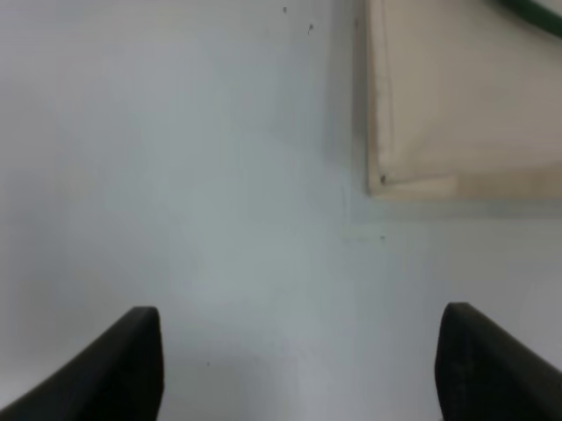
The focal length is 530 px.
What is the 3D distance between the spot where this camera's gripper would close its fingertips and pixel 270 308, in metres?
0.256

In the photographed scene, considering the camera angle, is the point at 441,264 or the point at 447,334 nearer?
the point at 447,334

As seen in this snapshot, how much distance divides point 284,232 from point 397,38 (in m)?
0.154

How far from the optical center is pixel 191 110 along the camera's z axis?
389 millimetres

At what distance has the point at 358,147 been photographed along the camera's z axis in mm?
389

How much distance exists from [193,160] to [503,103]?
21.5cm

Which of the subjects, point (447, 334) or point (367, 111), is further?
point (367, 111)

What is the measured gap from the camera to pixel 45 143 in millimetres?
383

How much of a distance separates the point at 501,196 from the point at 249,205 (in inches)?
7.09

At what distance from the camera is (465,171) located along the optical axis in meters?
0.340

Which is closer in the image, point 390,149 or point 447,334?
point 447,334

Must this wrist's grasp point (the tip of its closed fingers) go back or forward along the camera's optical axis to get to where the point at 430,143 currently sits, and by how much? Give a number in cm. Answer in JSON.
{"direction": "forward", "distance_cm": 22.1}

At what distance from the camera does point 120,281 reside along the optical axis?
375 millimetres

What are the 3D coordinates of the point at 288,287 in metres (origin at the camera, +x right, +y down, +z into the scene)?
(0.002, 0.052, 0.378)

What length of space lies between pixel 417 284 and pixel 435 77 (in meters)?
0.144

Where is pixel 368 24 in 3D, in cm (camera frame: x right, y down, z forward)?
(5.6, -12.9, 36.5)

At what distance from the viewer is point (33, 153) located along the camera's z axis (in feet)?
1.253

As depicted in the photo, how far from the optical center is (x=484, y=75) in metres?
0.360

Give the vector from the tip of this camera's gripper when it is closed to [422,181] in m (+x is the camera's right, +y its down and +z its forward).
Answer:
(0.087, -0.051, 0.228)

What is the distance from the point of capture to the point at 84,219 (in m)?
0.378

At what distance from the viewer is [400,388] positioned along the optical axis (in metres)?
0.375

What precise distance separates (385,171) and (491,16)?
0.460 ft

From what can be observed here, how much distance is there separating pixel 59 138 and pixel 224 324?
17.8 cm

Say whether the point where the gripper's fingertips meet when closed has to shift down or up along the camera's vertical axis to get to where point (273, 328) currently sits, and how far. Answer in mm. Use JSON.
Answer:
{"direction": "down", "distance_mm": 51}

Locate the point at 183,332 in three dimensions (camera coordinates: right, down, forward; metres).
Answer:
(-0.072, 0.083, 0.373)
